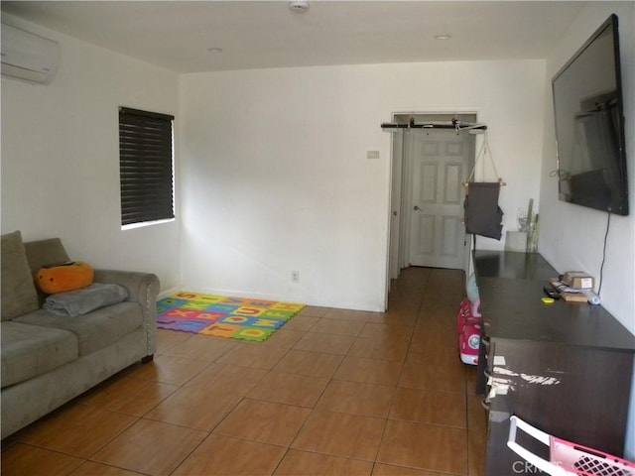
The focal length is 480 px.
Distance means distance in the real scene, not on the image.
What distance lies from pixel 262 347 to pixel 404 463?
1770 mm

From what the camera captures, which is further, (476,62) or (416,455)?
(476,62)

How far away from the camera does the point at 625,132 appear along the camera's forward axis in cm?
218

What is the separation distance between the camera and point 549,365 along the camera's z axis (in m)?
1.99

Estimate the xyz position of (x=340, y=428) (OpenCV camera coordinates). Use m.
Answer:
(0.13, 1.07, 2.71)

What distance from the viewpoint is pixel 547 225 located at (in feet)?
12.7

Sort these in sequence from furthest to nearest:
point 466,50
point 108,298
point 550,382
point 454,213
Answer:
point 454,213, point 466,50, point 108,298, point 550,382

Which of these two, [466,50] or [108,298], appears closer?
[108,298]

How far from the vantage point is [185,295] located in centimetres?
542

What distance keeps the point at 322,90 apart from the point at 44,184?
8.66 ft

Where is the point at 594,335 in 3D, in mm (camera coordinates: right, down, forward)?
(1161, 409, 2027)

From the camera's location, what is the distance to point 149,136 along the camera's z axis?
4859 millimetres

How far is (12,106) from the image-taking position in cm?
335

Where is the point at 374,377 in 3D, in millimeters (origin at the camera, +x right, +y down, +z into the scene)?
(400, 976, 3393)

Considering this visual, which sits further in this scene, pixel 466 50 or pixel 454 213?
pixel 454 213

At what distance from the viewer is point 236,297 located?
535 centimetres

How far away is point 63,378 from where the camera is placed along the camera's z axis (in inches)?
108

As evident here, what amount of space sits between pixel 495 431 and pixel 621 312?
0.78 metres

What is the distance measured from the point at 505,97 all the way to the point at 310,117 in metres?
1.85

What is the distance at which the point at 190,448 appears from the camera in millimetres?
2490

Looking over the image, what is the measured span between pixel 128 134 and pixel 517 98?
359 centimetres

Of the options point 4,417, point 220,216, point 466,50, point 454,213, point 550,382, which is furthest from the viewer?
point 454,213

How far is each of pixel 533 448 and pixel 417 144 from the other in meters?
5.39
